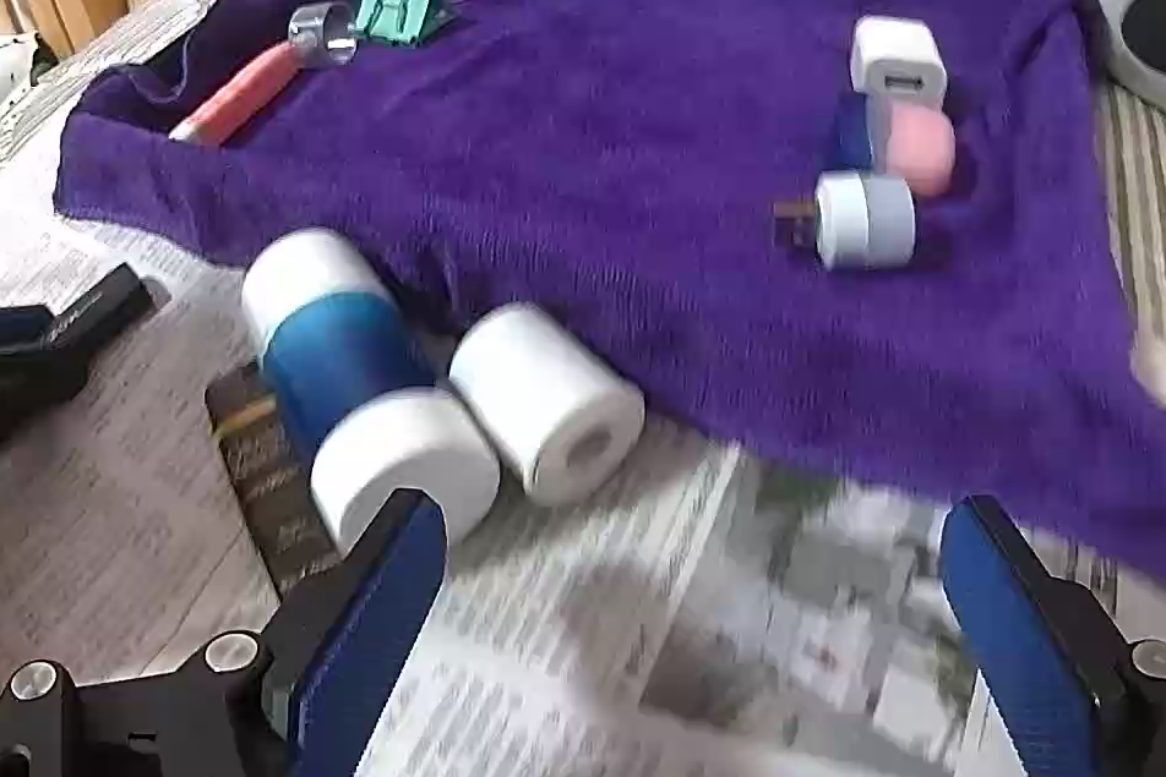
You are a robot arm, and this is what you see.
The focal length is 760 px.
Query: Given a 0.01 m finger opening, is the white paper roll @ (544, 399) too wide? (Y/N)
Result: Y.
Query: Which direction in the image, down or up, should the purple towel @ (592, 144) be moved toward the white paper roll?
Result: Down.
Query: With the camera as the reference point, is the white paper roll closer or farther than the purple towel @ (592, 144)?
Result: Closer.
